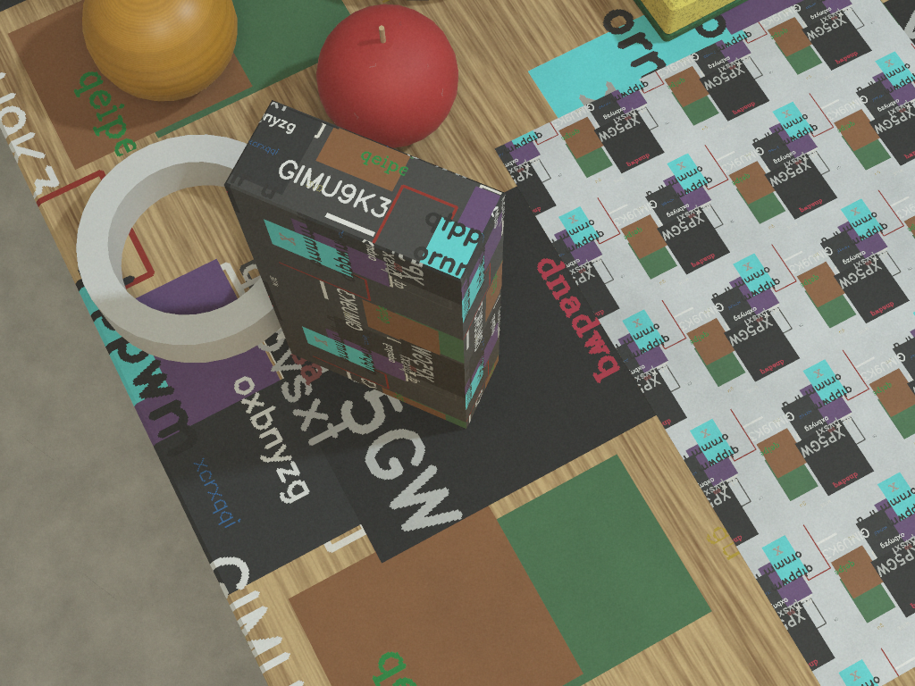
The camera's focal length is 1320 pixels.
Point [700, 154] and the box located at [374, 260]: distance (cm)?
24.6cm.

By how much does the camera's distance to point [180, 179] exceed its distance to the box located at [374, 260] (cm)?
17.8cm.

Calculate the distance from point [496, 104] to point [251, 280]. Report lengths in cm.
14.8cm.

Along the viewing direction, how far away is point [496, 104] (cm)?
64.7cm.

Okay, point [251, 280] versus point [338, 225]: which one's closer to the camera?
Point [338, 225].

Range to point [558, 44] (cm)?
65.8cm.

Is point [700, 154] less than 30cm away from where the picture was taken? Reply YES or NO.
NO.

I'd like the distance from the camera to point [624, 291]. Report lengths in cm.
61.2cm.

